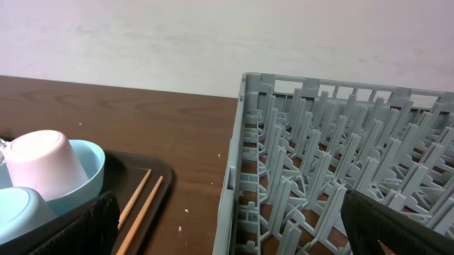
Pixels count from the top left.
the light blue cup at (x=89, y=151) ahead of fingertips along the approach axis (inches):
7.9
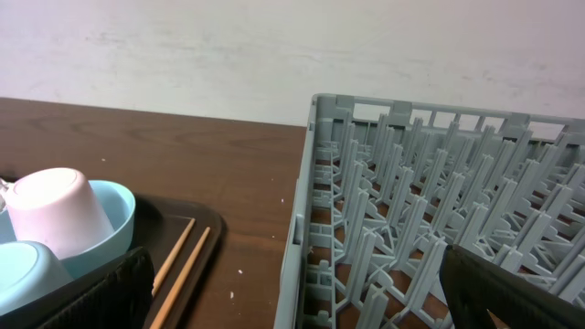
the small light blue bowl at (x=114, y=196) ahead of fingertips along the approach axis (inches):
7.9
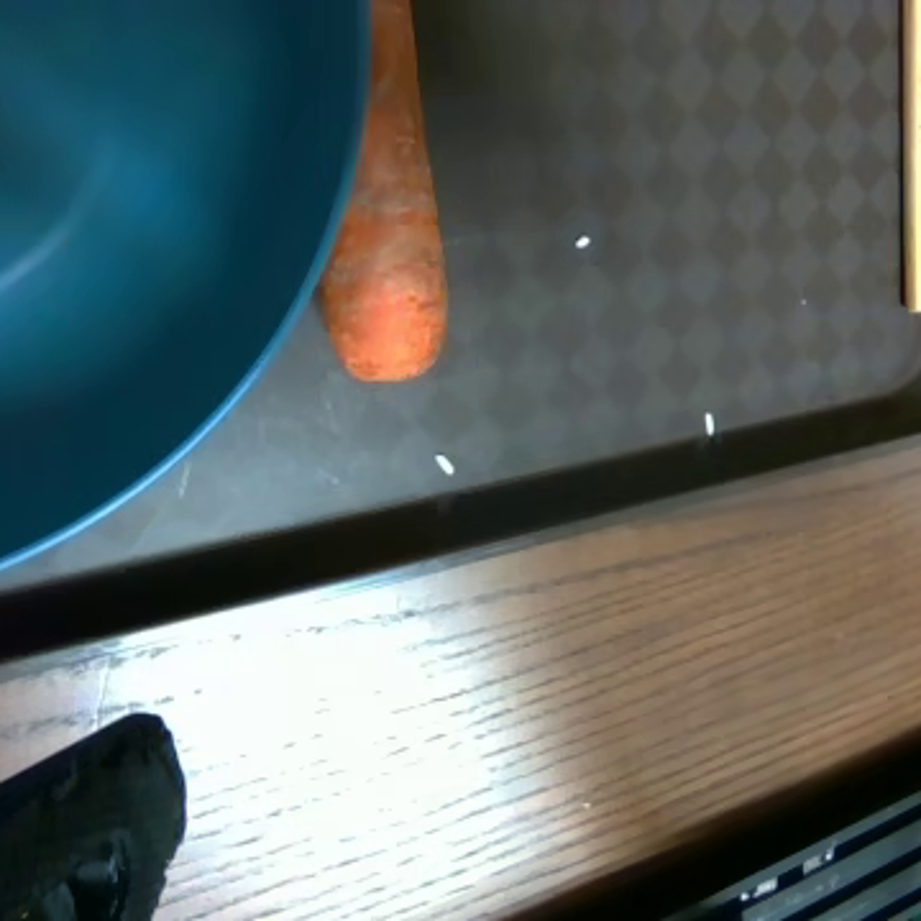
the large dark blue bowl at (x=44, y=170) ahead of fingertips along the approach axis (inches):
4.2
